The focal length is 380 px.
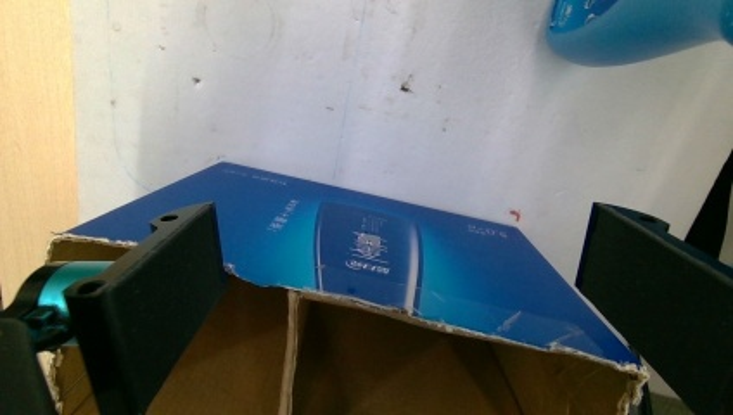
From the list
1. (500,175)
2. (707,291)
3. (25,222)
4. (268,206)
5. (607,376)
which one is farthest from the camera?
(25,222)

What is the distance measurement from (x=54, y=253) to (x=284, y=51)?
0.19 meters

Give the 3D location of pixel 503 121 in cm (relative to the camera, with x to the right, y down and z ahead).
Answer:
(10.4, -6.5, 28.3)

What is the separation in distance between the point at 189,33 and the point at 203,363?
0.23 meters

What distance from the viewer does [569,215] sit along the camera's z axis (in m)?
0.31

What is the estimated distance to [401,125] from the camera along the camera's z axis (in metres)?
0.28

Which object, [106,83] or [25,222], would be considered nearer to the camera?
[106,83]

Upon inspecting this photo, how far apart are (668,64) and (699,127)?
56 mm

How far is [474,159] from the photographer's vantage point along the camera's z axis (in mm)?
293

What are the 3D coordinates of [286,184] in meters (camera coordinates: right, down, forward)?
(-0.059, -0.017, 0.274)

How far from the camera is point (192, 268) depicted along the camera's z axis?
8.2 centimetres

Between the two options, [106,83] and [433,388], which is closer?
[433,388]

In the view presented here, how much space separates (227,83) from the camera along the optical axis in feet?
0.91

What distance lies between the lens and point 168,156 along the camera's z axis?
29.6cm

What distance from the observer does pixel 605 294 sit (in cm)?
9.2

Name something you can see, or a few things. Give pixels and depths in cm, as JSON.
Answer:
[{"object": "box", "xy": [372, 251], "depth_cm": 19.6}]

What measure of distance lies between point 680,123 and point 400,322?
26.4 cm

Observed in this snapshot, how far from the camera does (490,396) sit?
9.84 inches
